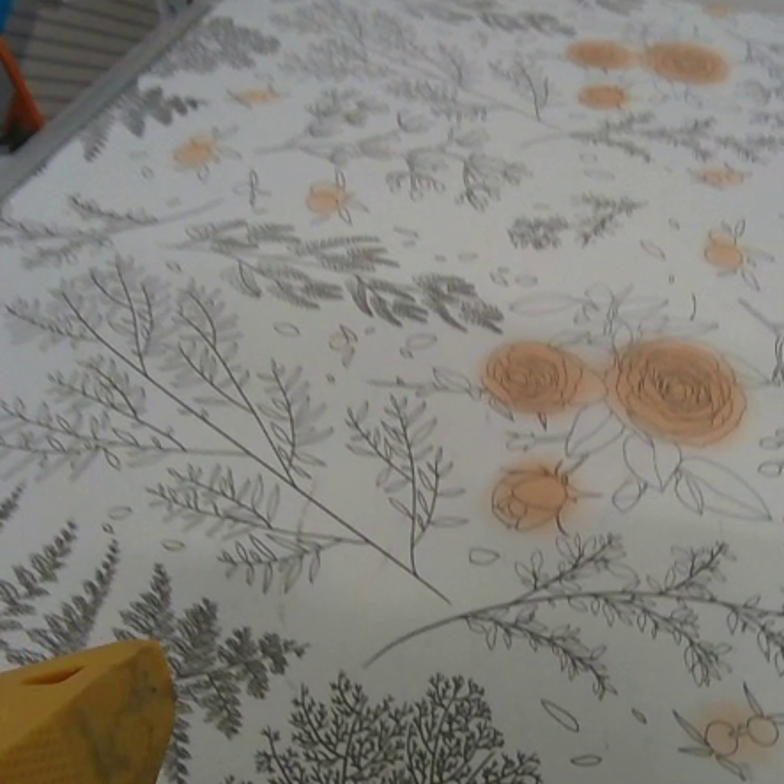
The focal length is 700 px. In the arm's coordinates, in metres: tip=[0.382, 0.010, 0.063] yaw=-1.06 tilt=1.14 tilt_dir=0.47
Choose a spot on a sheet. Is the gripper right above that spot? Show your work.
Sheet: pixel (505, 372)
Where the gripper would land: (485, 772)
Gap right in the image ≈ 0.004 m
Gap up in the image ≈ 0.105 m
Image right, in the arm's axes = (cos(yaw), sin(yaw)) = (cos(-1.06), sin(-1.06)) = (0.489, -0.872)
Image up, in the arm's axes = (-sin(yaw), cos(yaw)) = (0.872, 0.489)
Move = gap right × image right + gap up × image up = 0.004 × (0.489, -0.872) + 0.105 × (0.872, 0.489) = (0.094, 0.048) m
New position = tip + move = (0.382, 0.010) + (0.094, 0.048) = (0.476, 0.058) m
Length of the move = √(0.094² + 0.048²) = 0.106 m
Lined up (within 0.02 m)? 0.106 ≥ 0.02, so no
